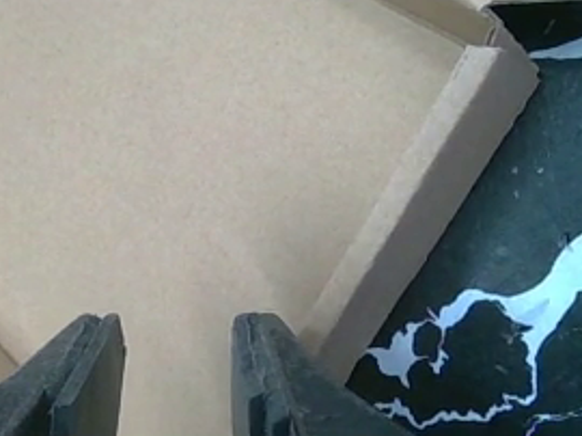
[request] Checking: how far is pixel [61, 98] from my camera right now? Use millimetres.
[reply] I'd estimate 222 millimetres.
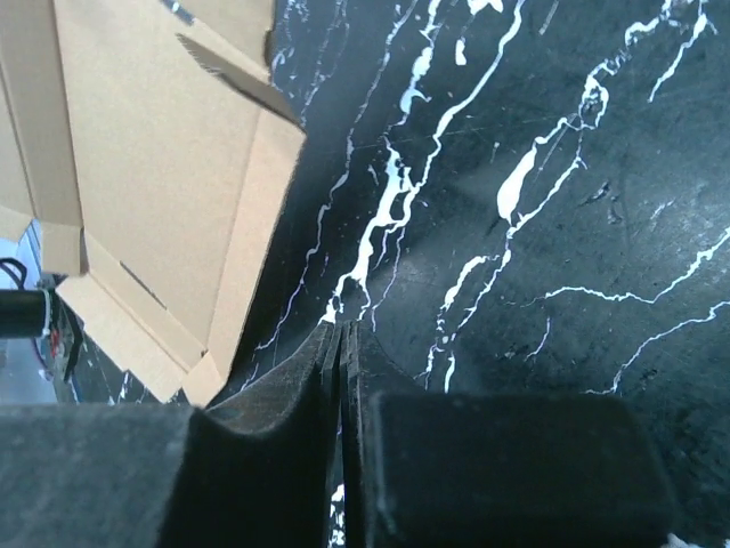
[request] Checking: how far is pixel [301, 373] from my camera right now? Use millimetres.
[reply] I'd estimate 95 millimetres.
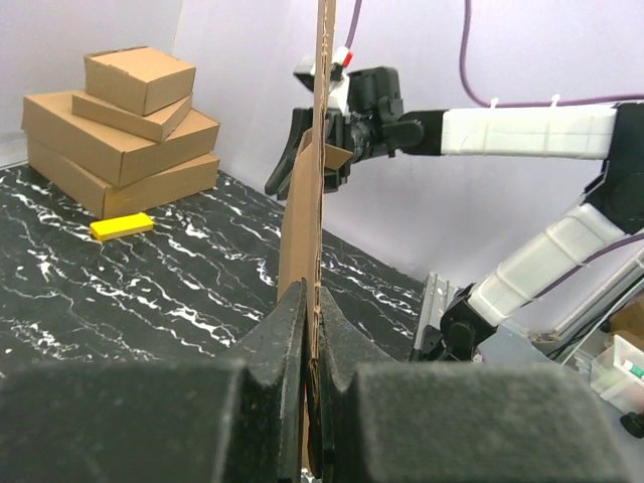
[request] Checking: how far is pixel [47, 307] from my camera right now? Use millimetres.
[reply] I'd estimate 460 millimetres.
